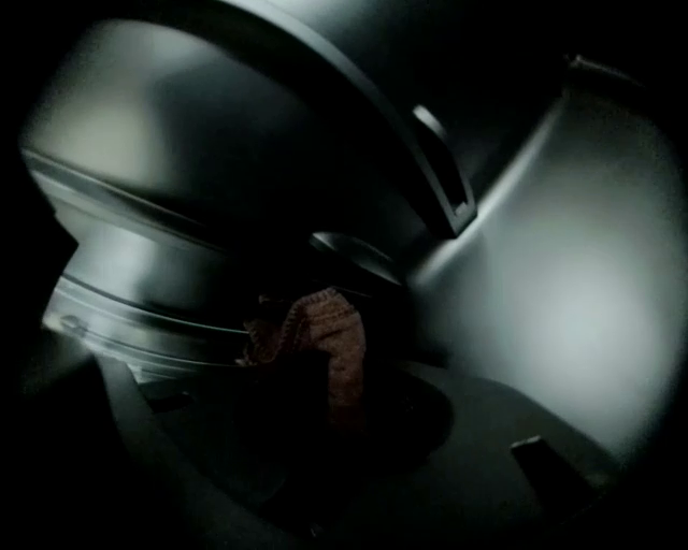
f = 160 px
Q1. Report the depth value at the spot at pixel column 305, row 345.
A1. ~10.0 cm

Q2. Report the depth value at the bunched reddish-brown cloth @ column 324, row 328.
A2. ~9.8 cm

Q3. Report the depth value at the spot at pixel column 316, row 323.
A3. ~9.9 cm

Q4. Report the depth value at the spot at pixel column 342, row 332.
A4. ~9.8 cm

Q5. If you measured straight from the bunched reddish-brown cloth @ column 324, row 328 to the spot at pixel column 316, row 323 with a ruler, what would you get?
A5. ~0.5 cm

